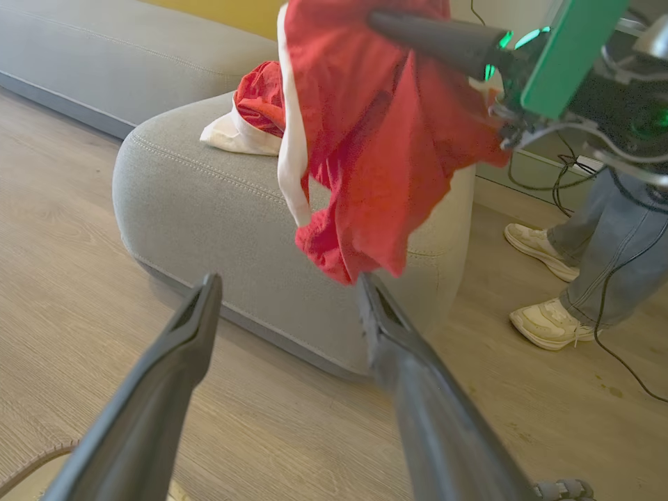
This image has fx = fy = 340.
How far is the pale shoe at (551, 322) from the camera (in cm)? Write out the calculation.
True size ≈ 11.7 cm
Edge pixels: (545, 302), (559, 349)
Size in the image = √((559 - 545)² + (349 - 302)²) = 49 px
Distance from the camera = focal length × true size / size in the image = 340 × 11.7 / 49 = 81.2 cm
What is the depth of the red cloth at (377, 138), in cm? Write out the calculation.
True size ≈ 11.3 cm
Edge pixels: (307, 142), (496, 132)
Size in the image = √((496 - 307)² + (142 - 132)²) = 189 px
Distance from the camera = focal length × true size / size in the image = 340 × 11.3 / 189 = 20.3 cm
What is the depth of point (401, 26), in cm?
19.5
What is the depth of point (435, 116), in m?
0.203
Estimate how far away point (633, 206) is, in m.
0.677
